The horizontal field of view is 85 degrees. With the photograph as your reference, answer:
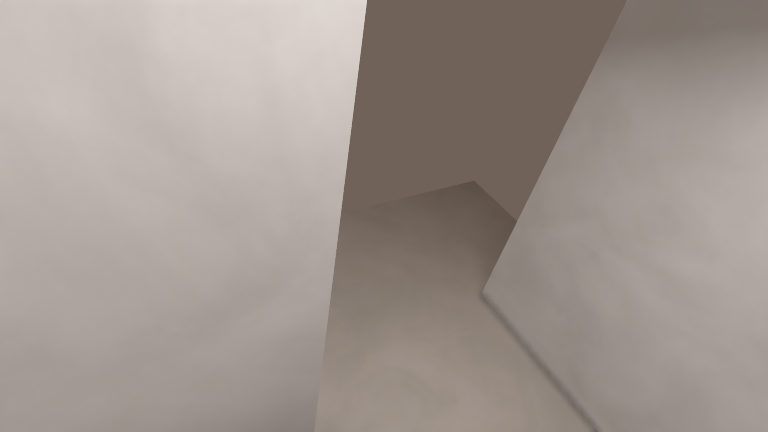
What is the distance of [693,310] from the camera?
143.0 centimetres

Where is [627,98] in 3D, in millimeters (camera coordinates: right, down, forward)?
(845, -408, 1461)

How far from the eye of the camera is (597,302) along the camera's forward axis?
1751mm

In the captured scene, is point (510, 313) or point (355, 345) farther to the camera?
point (510, 313)

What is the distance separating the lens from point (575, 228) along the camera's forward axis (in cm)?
176.3

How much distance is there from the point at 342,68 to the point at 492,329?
1.97 meters

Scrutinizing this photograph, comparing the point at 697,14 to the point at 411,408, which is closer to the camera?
the point at 697,14

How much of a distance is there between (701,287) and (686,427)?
22.15 inches

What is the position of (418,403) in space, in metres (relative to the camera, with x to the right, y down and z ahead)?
(0.153, 0.832, 1.869)

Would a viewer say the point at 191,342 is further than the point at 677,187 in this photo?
No

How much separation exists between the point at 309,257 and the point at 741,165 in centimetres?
128.3

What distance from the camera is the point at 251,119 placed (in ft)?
1.73

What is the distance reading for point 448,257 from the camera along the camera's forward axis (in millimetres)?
2586

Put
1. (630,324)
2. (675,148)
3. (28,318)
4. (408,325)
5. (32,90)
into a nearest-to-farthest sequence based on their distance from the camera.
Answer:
1. (32,90)
2. (28,318)
3. (675,148)
4. (630,324)
5. (408,325)

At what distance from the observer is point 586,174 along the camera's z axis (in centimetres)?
166.2

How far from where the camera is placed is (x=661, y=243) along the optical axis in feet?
4.83

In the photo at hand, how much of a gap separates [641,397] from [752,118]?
111.1 centimetres

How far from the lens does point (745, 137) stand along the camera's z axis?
120.2cm

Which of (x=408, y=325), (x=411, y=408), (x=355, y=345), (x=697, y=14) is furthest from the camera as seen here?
(x=408, y=325)

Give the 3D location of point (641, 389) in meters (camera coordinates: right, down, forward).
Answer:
(1.019, 0.687, 1.666)

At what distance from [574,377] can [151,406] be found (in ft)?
5.88

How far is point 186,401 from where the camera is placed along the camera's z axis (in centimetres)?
85.8

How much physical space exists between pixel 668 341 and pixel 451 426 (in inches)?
36.03
